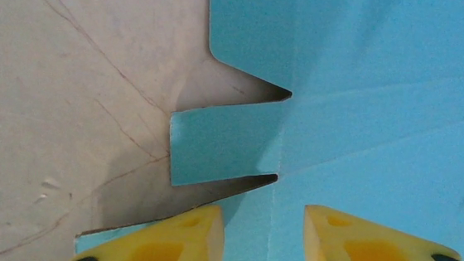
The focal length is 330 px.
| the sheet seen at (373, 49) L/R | Right |
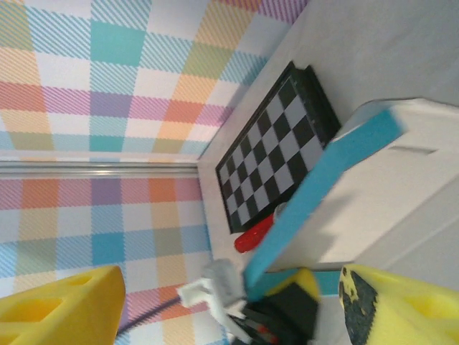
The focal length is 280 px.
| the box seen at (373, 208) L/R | Right |
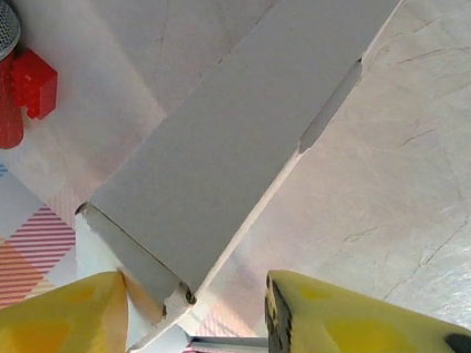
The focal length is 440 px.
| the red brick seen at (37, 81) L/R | Left |
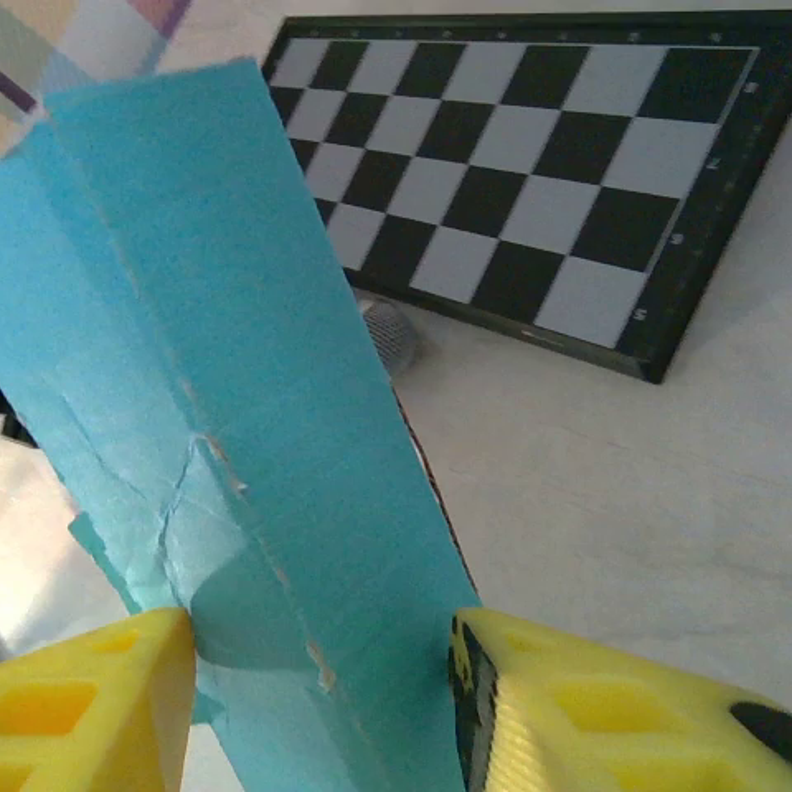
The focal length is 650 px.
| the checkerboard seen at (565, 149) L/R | Right |
